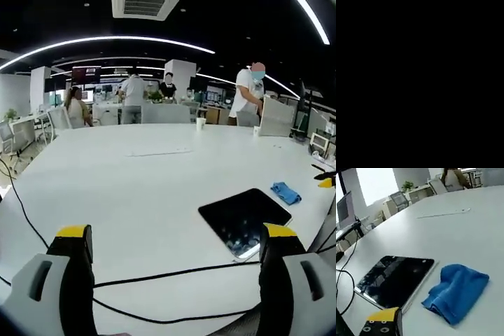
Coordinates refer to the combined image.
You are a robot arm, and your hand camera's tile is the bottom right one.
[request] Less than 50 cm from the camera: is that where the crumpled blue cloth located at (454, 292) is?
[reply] Yes.
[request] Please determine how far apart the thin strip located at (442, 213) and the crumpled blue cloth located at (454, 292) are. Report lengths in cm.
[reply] About 53.1 cm.
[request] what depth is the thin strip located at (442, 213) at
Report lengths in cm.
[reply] Roughly 67.2 cm.
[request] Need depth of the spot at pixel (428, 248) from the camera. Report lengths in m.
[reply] I'd say 0.410 m.
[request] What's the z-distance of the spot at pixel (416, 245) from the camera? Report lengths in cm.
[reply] About 46.2 cm.
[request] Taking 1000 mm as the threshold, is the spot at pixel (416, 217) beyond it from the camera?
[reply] No.
